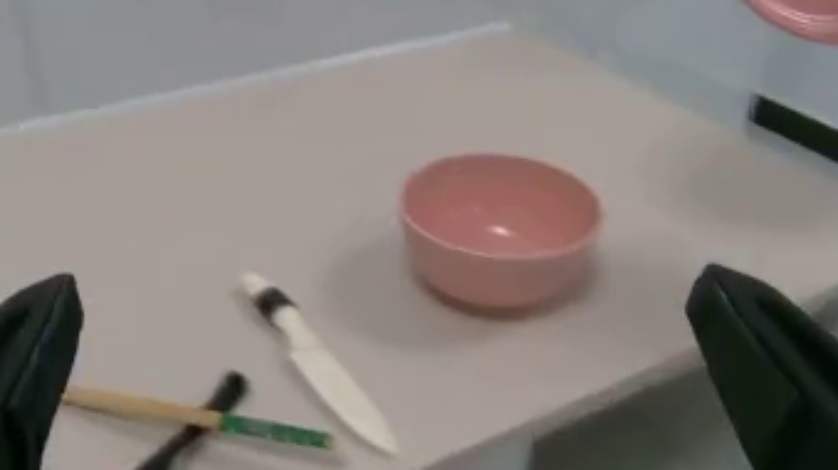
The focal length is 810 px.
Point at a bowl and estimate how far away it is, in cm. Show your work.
Pixel: (498, 211)
Endpoints: (406, 232), (596, 232)
Apparent span = 596 - 406 = 190 px
True span ≈ 14.2 cm
Distance from the camera = focal length * true span / apparent span = 810 * 14.2 / 190 = 60.5 cm
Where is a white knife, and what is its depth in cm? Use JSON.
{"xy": [317, 364], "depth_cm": 54.9}
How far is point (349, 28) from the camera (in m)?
0.980
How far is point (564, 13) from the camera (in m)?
1.128
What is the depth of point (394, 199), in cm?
73.6
